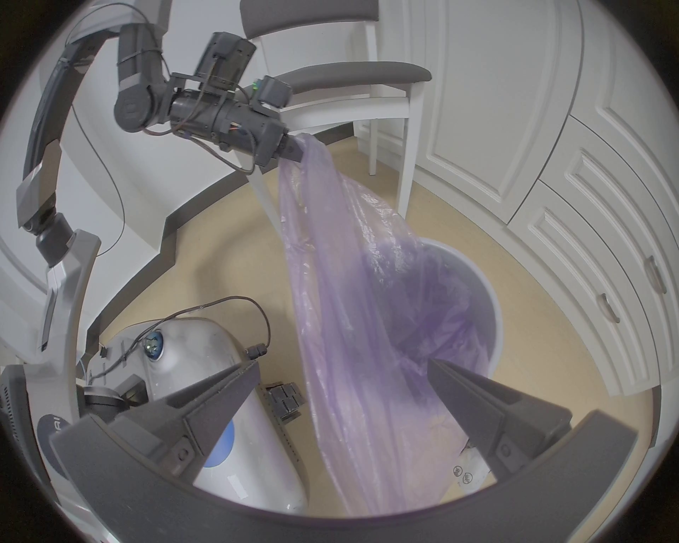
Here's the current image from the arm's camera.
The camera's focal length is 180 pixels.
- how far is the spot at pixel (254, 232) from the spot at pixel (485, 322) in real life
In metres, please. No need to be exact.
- About 0.73 metres apart.
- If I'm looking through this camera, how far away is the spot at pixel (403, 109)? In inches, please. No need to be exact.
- About 10 inches.
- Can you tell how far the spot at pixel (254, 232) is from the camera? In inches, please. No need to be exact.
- Roughly 26 inches from the viewpoint.
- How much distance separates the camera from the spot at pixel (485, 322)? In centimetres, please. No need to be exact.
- That's 20 centimetres.
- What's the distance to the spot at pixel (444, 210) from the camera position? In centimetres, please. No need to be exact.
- Approximately 59 centimetres.
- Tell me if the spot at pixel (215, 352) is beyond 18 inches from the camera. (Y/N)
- N
